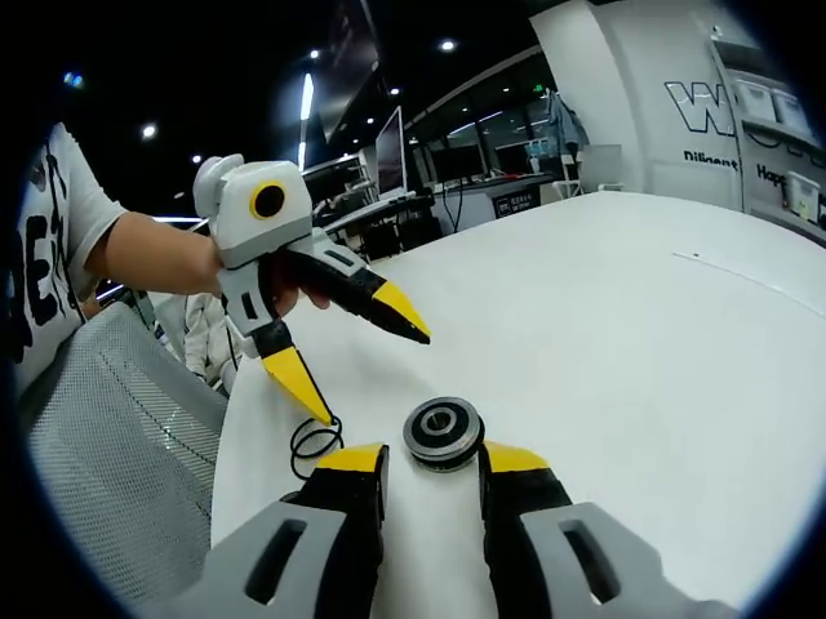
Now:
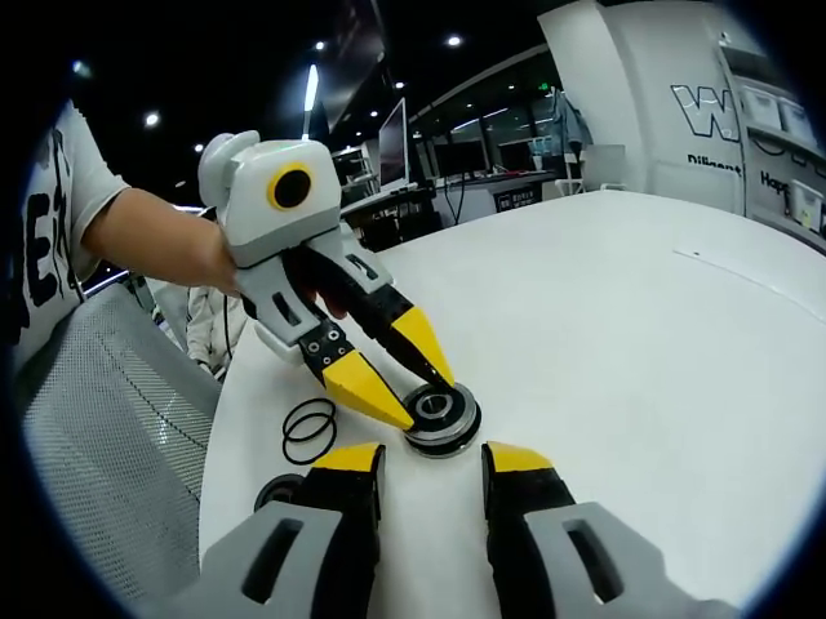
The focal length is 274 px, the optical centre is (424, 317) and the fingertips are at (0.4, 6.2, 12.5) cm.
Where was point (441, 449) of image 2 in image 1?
[445, 464]
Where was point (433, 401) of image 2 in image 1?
[437, 418]
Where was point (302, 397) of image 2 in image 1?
[308, 414]
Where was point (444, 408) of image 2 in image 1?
[448, 424]
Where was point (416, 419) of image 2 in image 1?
[421, 436]
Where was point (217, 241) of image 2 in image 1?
[210, 252]
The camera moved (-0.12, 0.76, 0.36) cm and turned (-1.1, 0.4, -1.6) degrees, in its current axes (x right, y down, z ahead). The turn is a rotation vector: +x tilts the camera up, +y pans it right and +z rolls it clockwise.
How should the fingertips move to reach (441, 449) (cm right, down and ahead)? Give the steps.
Match in image 1: (445, 464)
Lens distortion: small
Without the rotation = (445, 464) rotated by (1.1, -0.4, 1.6) degrees = (439, 458)
Disparity in y = 458 - 449 = 9 px, too small to triangulate
Depth ≈ 12.4 cm
Right of the camera ≈ 0.8 cm
Down from the camera ≈ 6.5 cm
Offset = (right, down, depth) - fingertips = (0.8, 6.5, 12.4) - (0.4, 6.2, 12.5) = (0.4, 0.3, -0.1) cm
Is that point where the fingertips would close? yes
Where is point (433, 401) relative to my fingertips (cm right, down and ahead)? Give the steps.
Match in image 1: (437, 418)
Lens distortion: too large to triangulate
Depth ≈ 13.9 cm
Right of the camera = (x - centre x) · depth / focal length = (433 - 424) · 13.9 / 274 = 0.5 cm
Down from the camera = (y - centre y) · depth / focal length = (401 - 317) · 13.9 / 274 = 4.3 cm
Offset = (right, down, depth) - fingertips = (0.5, 4.3, 13.9) - (0.4, 6.2, 12.5) = (0.1, -1.9, 1.4) cm
Is that point where the fingertips would close? maybe
